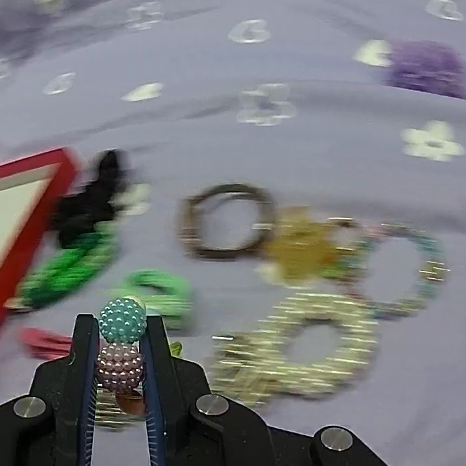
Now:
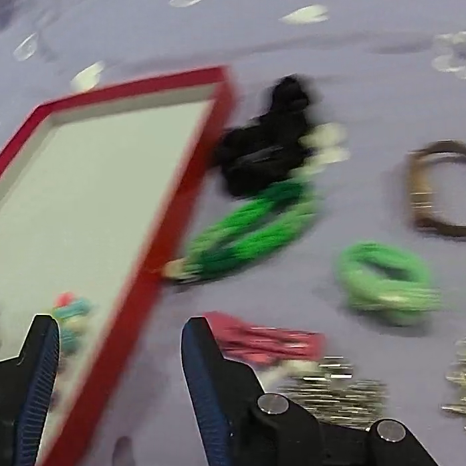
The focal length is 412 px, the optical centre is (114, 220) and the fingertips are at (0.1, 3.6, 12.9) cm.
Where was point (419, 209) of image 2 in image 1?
[185, 241]
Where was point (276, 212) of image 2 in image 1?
[83, 256]
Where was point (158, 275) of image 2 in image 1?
[2, 307]
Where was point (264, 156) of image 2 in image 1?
[84, 215]
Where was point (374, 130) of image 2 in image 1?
[174, 183]
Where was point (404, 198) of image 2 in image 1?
[184, 234]
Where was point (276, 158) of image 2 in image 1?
[91, 216]
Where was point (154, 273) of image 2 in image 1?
[0, 306]
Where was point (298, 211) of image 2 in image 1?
[99, 254]
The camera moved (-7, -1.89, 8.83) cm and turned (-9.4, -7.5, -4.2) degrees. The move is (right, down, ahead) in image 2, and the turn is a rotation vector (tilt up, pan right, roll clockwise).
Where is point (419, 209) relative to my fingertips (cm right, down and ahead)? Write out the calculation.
Same point in image 1: (185, 241)
Lens distortion: too large to triangulate
Depth ≈ 16.6 cm
Right of the camera ≈ 15.4 cm
Down from the camera ≈ -0.6 cm
Offset = (right, down, depth) − fingertips = (15.4, -0.6, 16.6) − (0.1, 3.6, 12.9) = (15.3, -4.2, 3.7) cm
Is that point where the fingertips would close? no
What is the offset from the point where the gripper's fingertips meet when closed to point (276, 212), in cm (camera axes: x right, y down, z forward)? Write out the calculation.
Same point in image 1: (83, 256)
Lens distortion: small
Without the rotation = (83, 256) rotated by (9.4, 7.5, 4.2) degrees = (137, 188)
Disparity in x = 137 − 276 = -139 px
Pixels from centre = 137 − 114 = 23 px
Depth = (focal length × move right − pixels from centre × move ahead) / disparity = (412 × (-7) − 23 × 8.83) / (-139) = (-2884 − 203.09) / (-139) = -3087.09 / (-139) = 22.2 cm
Right of the camera ≈ 9.2 cm
Down from the camera ≈ -0.4 cm
Offset = (right, down, depth) − fingertips = (9.2, -0.4, 22.2) − (0.1, 3.6, 12.9) = (9.1, -4.0, 9.3) cm
Is that point where the fingertips would close? no
